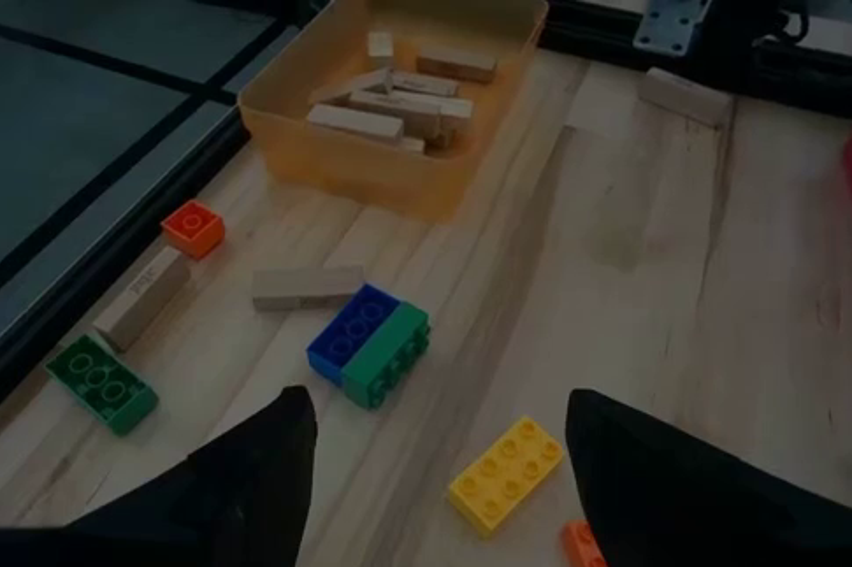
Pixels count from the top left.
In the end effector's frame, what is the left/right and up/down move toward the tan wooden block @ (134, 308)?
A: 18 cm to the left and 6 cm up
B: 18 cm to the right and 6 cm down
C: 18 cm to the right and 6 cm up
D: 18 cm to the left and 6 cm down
D
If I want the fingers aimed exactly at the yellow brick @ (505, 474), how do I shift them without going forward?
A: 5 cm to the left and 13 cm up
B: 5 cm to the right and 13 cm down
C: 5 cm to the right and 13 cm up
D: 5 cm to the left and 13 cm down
B
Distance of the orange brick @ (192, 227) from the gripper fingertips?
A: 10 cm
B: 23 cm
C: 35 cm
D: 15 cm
C
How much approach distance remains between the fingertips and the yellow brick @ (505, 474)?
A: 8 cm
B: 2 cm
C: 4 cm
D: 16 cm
D
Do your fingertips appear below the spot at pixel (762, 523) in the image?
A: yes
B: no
B
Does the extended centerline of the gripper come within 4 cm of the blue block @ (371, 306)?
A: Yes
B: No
B
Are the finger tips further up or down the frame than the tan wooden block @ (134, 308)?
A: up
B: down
B
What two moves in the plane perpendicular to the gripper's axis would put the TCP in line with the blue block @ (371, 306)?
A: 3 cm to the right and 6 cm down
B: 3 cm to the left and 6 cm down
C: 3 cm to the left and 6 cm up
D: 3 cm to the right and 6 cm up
B
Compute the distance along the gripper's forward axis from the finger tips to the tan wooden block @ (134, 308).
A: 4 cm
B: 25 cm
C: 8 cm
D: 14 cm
B
